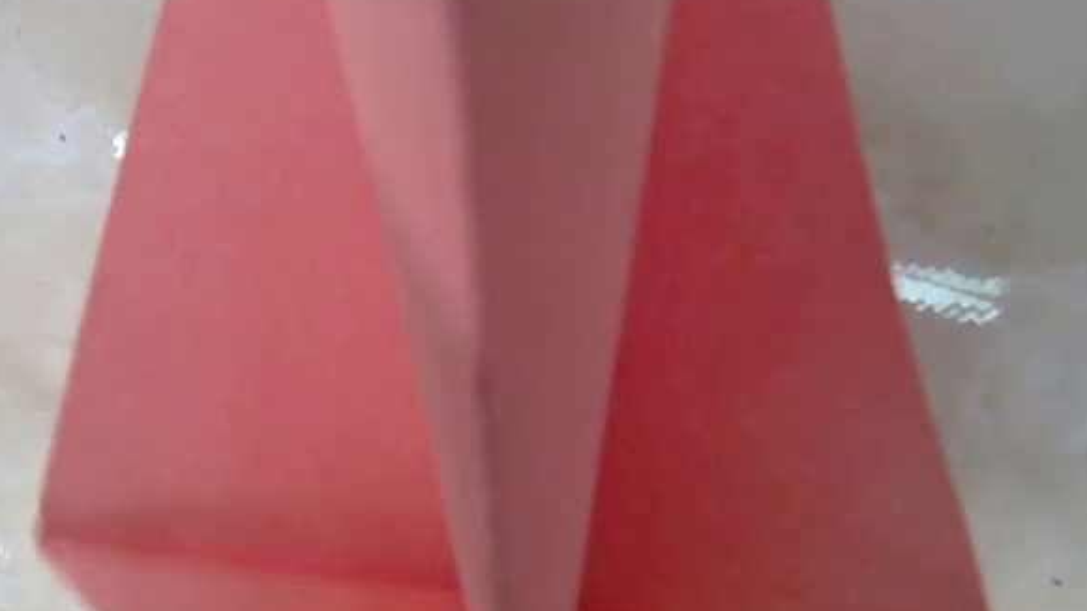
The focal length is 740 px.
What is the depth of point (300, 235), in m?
0.080
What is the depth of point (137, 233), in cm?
8.3
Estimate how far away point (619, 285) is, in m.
0.077
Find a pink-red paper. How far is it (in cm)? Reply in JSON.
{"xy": [699, 505], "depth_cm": 8.4}
